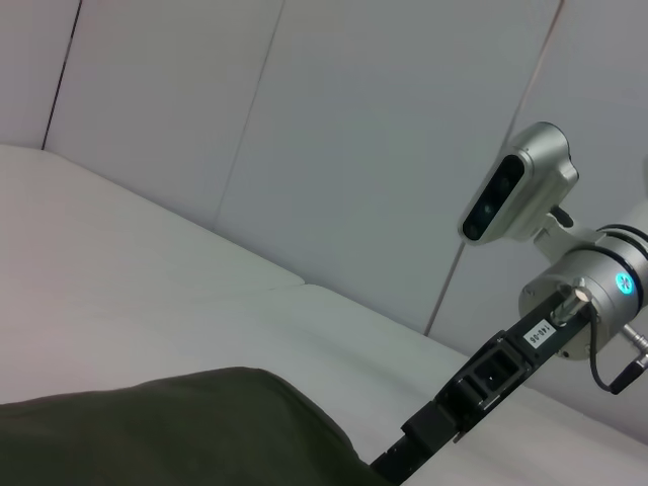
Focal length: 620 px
From the look of it, pixel (27, 46) is 1.048 m from the camera.
Ranking pixel (117, 252) and the pale panelled wall at (304, 120) by depth, the farther comes out as the pale panelled wall at (304, 120).
In this image, the depth of pixel (95, 113) is roughly 1.108 m.
The distance of pixel (95, 113) from the pale panelled wall at (304, 120) is about 0.413 m.
In this image, the depth of pixel (120, 51) is roughly 1.077 m.
From the lens, pixel (316, 239) is about 0.938 m away.
Pixel (164, 214) appears at a camera distance of 1.008 m.
In camera coordinates, pixel (592, 66) has a depth of 0.767 m.
